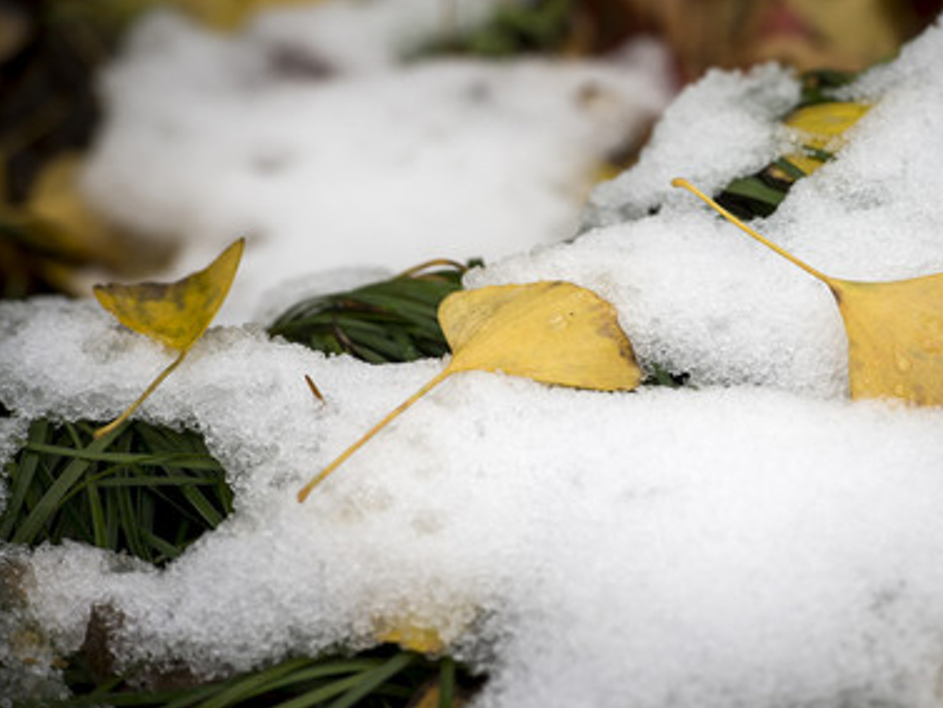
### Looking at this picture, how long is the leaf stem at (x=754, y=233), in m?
Somewhere around 0.043 m.

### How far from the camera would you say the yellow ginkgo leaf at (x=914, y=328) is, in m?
I'd estimate 0.287 m.

